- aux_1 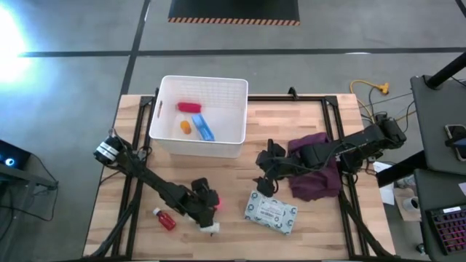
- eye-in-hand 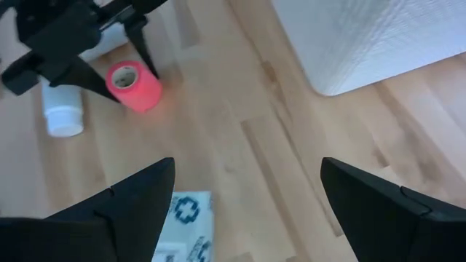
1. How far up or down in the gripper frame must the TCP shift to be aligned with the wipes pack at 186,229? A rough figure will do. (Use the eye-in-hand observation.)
Down 10 centimetres.
